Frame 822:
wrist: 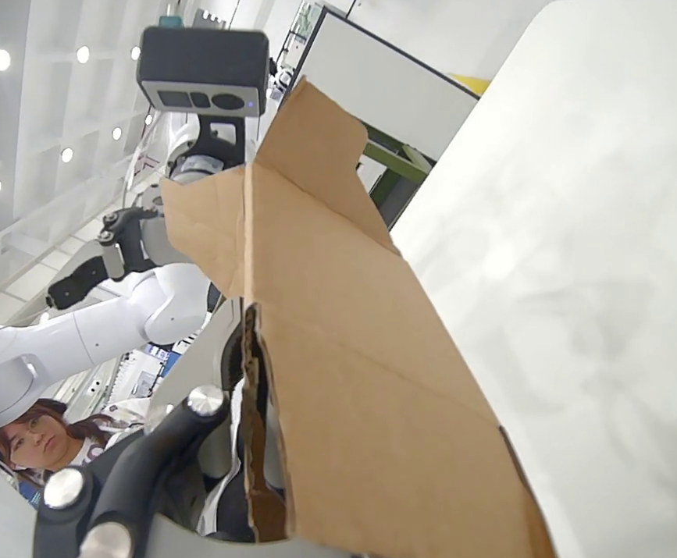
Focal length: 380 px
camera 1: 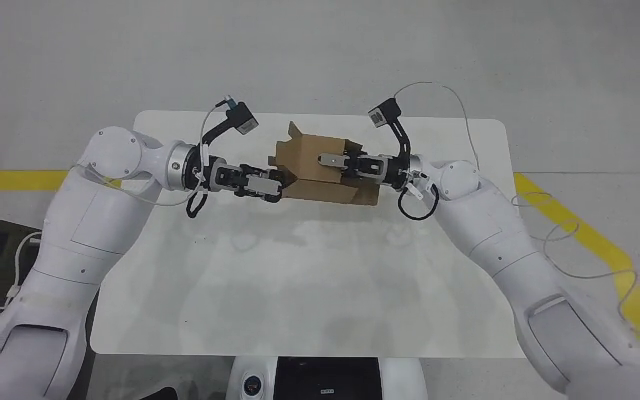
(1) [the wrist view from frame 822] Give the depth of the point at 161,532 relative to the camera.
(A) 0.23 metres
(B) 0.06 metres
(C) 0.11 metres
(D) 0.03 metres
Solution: (B)
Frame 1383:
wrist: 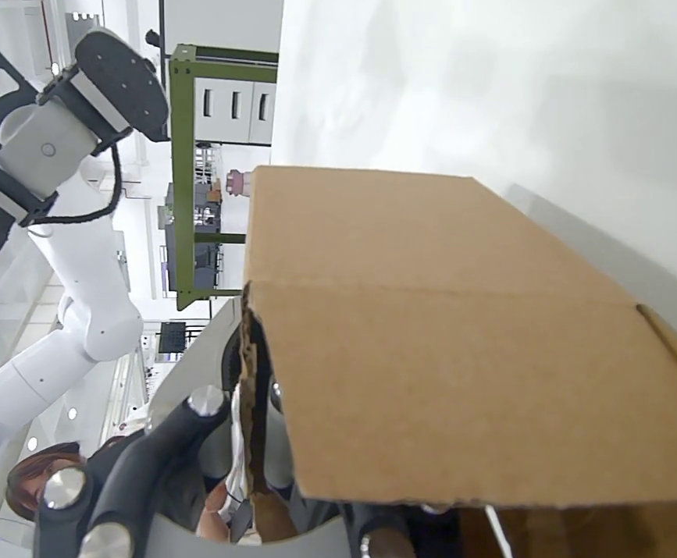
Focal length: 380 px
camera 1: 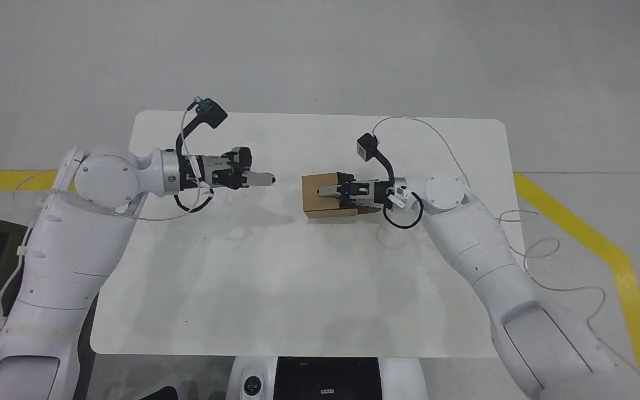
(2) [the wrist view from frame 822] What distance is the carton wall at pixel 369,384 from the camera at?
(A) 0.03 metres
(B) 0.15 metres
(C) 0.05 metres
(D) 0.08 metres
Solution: (D)
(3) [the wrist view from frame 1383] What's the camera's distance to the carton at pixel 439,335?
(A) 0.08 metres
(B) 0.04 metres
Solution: (A)
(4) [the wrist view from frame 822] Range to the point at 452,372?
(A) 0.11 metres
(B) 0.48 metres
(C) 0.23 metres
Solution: (A)
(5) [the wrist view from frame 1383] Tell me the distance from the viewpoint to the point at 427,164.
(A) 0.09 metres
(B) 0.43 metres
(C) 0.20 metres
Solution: (C)
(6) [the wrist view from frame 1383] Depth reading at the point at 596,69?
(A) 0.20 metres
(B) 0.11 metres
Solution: (B)
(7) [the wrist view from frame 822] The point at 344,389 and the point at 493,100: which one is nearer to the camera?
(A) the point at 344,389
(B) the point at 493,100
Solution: (A)
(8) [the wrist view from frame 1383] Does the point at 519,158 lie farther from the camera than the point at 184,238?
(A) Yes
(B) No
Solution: (B)
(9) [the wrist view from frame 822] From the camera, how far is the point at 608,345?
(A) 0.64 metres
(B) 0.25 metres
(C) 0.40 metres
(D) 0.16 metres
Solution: (B)
